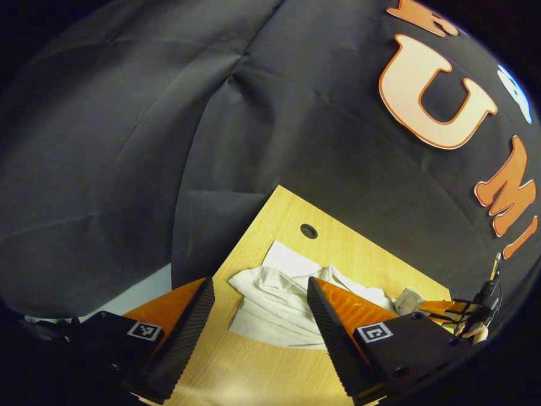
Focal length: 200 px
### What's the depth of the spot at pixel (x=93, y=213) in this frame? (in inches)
12.4

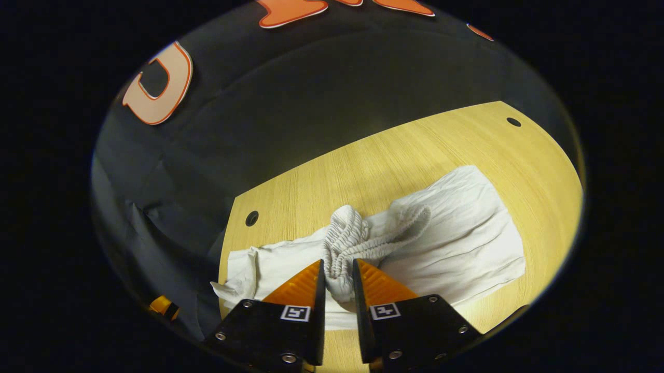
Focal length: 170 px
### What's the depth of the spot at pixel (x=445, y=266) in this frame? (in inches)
5.7

